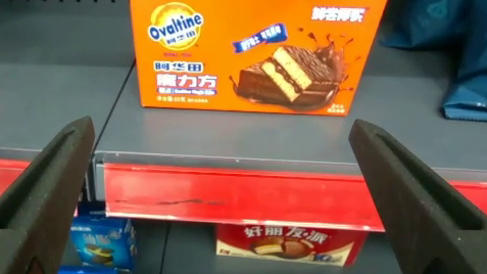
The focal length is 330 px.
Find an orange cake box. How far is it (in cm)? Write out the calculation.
Position in the image: (253, 41)
Opposite edges: (134, 38), (370, 46)
Apparent size = √((370 − 134)² + (46 − 38)²) = 236 px
Real size ≈ 20.8 cm
Distance from the camera = focal length × real size ÷ apparent size = 330 × 20.8 ÷ 236 = 29.1 cm
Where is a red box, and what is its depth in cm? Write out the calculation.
Position in the image: (296, 244)
Opposite edges: (217, 240), (359, 248)
Apparent size = √((359 − 217)² + (248 − 240)²) = 142 px
Real size ≈ 28.1 cm
Distance from the camera = focal length × real size ÷ apparent size = 330 × 28.1 ÷ 142 = 65.3 cm
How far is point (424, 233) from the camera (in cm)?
8.5
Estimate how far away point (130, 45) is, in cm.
44.9
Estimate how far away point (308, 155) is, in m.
0.28
